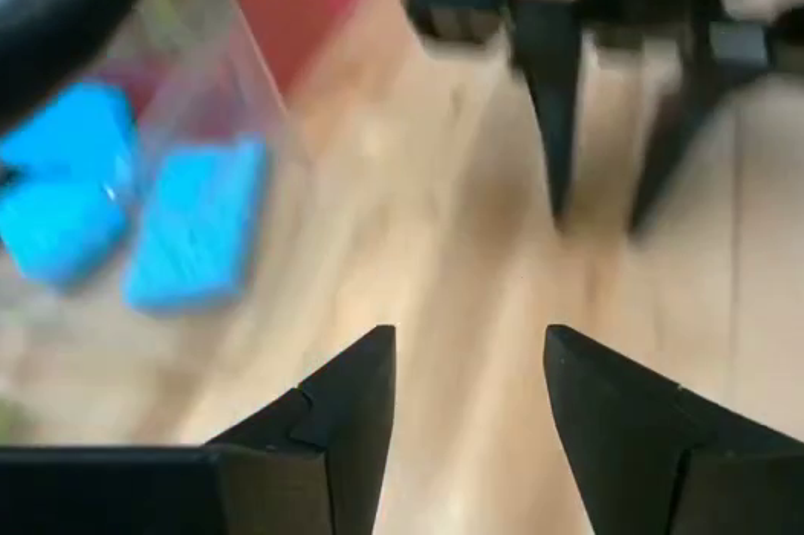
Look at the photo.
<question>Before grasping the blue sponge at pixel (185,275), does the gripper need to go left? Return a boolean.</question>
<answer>True</answer>
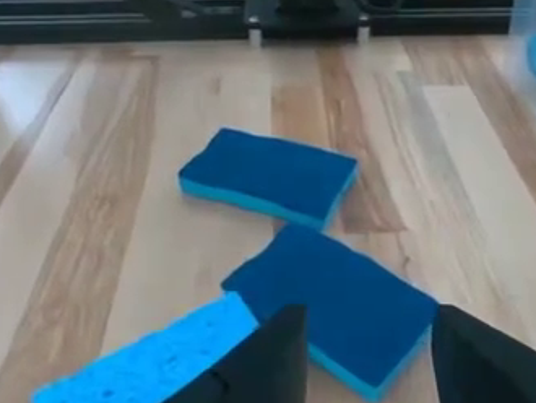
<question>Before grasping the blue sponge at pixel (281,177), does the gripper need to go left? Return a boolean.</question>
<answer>True</answer>
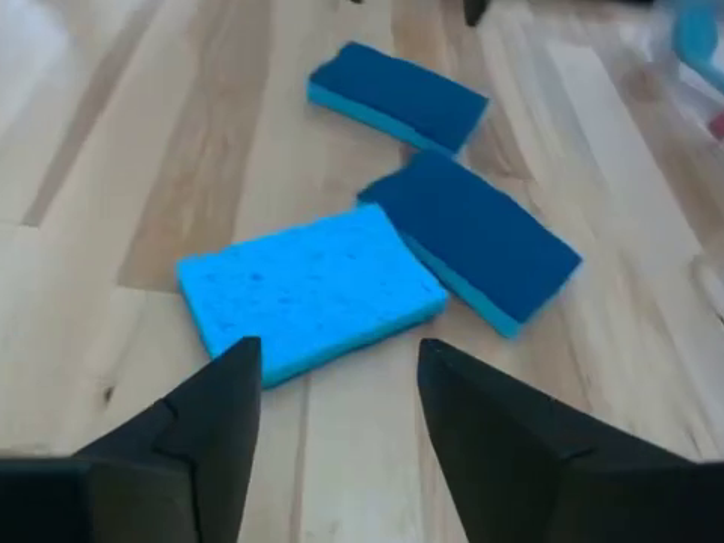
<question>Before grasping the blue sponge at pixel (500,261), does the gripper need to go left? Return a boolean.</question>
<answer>False</answer>
